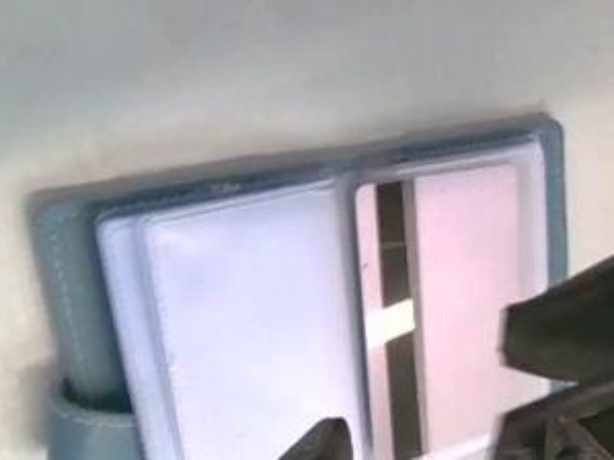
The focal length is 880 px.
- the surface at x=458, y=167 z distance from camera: 261mm
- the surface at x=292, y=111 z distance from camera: 241mm
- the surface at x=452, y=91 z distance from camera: 262mm
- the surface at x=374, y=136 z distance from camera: 253mm
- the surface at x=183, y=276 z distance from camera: 224mm
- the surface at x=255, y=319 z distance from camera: 234mm
